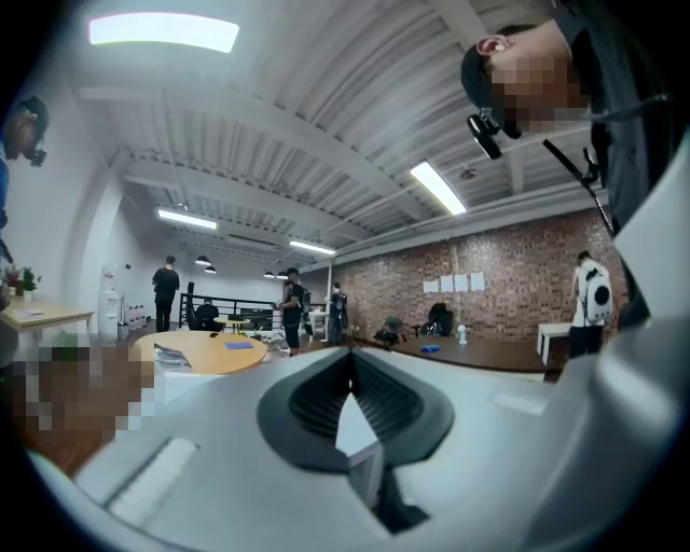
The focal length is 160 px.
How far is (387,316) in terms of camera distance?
11.319ft

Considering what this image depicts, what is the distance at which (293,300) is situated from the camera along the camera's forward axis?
2247mm

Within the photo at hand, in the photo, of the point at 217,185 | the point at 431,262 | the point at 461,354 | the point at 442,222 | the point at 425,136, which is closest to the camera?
the point at 461,354

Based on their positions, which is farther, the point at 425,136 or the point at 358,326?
the point at 358,326

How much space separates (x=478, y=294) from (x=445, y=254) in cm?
90.0

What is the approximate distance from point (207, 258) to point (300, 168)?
3853 mm

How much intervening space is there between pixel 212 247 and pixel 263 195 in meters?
2.901

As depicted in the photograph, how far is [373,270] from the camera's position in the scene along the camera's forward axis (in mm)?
4001

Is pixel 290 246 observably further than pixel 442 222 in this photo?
Yes

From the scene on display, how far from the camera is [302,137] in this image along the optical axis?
1.245 meters

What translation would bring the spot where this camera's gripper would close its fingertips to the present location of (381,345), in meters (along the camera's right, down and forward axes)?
(0.776, 1.627, 3.271)

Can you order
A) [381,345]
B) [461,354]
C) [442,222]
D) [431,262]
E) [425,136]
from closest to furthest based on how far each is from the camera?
[461,354] → [425,136] → [442,222] → [431,262] → [381,345]

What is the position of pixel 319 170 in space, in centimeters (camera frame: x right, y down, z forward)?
(-36.4, -138.5, 204.7)

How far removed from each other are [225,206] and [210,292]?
261.2 centimetres

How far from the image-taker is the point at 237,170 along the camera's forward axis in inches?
74.87

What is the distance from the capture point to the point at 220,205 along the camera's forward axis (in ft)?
9.001

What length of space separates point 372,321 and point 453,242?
245.9 centimetres

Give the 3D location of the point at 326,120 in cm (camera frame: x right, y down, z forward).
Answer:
(-19.8, -151.0, 128.5)

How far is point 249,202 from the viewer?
2.246m

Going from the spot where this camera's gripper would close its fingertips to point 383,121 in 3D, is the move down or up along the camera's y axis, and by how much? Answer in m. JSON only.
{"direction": "up", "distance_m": 1.546}

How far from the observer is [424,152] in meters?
1.596

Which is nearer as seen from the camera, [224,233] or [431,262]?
[431,262]

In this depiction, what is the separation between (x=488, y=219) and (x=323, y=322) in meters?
4.668

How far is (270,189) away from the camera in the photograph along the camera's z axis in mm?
2397

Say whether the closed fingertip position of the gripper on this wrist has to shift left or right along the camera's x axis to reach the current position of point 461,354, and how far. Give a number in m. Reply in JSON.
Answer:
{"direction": "right", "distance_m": 0.844}

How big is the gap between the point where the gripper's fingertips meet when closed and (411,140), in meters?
2.146

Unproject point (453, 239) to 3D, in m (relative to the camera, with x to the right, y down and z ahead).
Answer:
(1.941, -0.547, 2.605)
